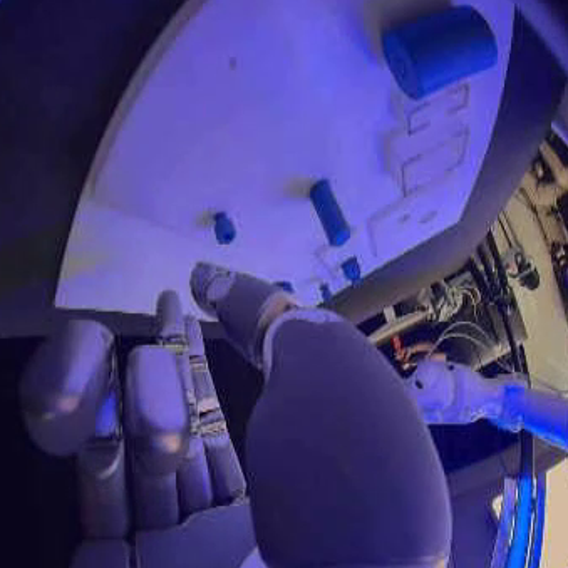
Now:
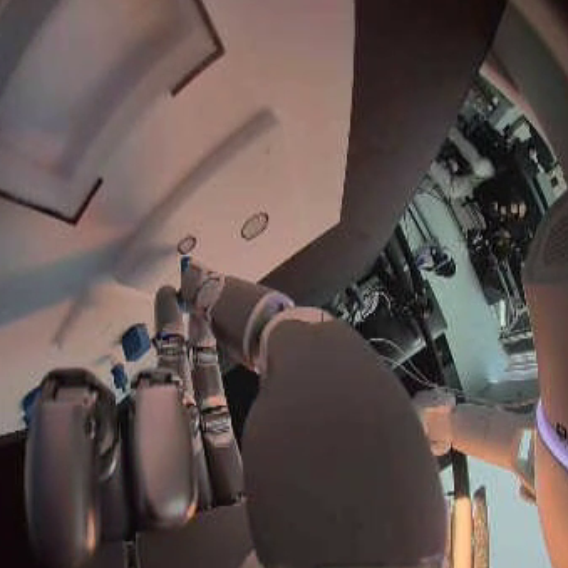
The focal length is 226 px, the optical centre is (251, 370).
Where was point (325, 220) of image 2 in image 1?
[451, 220]
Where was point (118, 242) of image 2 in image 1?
[383, 206]
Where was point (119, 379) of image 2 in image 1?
[327, 293]
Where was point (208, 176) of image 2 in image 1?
[424, 191]
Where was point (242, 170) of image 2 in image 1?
[434, 190]
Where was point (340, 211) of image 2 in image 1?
[462, 212]
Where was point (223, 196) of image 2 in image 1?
[424, 200]
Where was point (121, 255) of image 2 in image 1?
[380, 213]
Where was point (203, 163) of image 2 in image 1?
[425, 185]
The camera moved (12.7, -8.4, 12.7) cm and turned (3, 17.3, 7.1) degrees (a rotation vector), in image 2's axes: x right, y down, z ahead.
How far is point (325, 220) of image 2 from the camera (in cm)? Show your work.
Match in image 1: (451, 220)
Lens distortion: too large to triangulate
Depth by eye: about 20.3 cm
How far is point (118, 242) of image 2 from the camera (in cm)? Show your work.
Match in image 1: (383, 206)
Lens distortion: too large to triangulate
Depth by eye: about 9.8 cm
